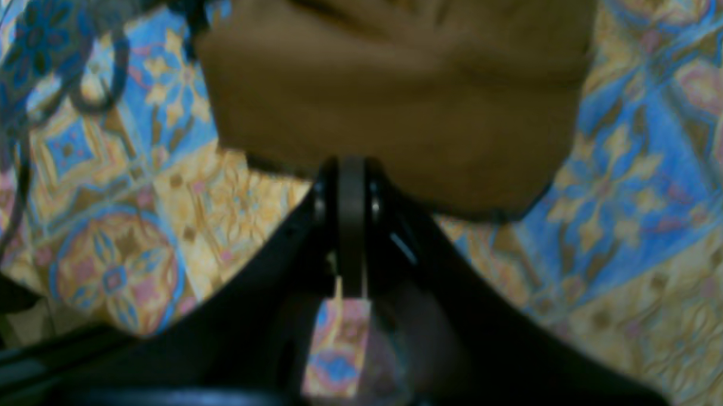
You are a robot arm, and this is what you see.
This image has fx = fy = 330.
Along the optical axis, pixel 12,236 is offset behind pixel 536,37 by 3.0 cm.
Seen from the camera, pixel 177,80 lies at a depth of 20.6 cm.
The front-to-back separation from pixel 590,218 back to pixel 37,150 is 3.8 cm.
